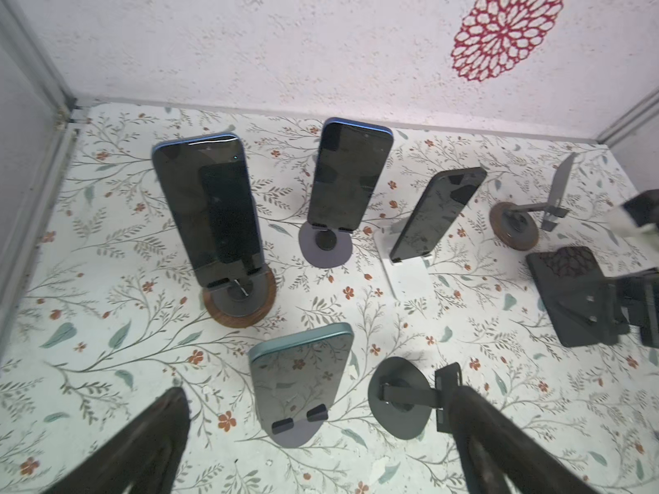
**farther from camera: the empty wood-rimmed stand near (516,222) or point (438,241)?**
It's the empty wood-rimmed stand near (516,222).

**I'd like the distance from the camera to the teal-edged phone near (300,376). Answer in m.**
The depth is 0.206 m.

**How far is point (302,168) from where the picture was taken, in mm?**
Point (302,168) sits about 475 mm away.

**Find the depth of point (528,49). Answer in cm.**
51.3 cm.

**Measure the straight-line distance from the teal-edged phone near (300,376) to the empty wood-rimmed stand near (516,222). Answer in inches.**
It's about 19.0 in.

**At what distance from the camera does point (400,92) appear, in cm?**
About 55.3 cm.

